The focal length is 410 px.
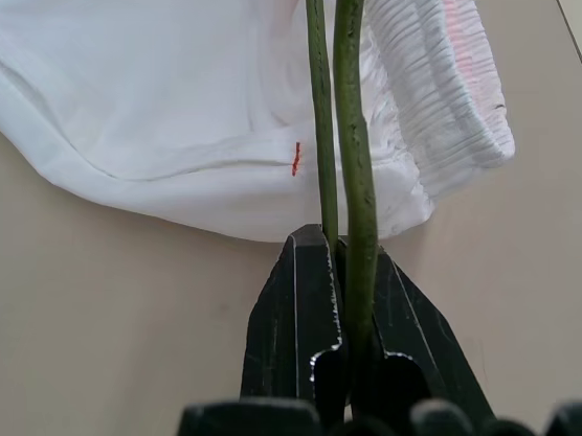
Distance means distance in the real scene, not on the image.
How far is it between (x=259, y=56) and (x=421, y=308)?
0.503 feet

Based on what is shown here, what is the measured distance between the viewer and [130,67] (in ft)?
0.570

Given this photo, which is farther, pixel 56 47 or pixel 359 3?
pixel 56 47

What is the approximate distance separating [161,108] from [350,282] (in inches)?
5.34

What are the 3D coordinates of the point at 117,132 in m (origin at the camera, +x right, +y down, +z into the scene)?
(-0.067, -0.034, 0.163)

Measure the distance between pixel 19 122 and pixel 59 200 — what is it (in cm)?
3.2

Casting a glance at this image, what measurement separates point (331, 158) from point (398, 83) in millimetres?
46

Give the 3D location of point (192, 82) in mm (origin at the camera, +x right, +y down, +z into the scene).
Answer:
(-42, -58, 179)

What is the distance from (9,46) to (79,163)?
5.6 centimetres

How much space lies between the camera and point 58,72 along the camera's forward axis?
0.539ft

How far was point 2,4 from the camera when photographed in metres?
0.166

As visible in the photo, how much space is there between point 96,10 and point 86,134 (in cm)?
5.9

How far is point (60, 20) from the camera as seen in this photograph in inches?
6.73

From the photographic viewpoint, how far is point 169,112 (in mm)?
171

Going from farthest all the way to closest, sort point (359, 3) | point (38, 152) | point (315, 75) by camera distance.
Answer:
1. point (38, 152)
2. point (315, 75)
3. point (359, 3)

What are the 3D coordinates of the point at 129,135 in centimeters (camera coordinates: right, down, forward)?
(-6.3, -3.2, 16.4)

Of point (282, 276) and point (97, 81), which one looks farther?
point (97, 81)

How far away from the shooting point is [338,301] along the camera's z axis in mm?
65

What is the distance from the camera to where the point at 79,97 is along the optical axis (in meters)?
0.163

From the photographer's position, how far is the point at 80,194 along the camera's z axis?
5.96 inches

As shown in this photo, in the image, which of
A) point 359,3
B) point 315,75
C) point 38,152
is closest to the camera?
point 359,3

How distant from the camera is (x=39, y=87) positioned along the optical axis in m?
0.160

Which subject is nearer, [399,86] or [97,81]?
[399,86]
